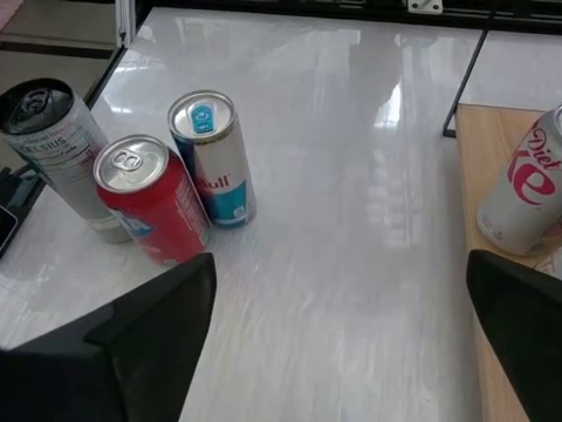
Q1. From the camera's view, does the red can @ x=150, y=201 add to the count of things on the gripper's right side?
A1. No

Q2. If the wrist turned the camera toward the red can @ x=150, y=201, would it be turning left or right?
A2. Left

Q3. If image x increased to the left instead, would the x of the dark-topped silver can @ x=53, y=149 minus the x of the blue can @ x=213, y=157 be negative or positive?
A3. Positive

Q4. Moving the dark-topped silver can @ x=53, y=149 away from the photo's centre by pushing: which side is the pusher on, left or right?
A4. Right

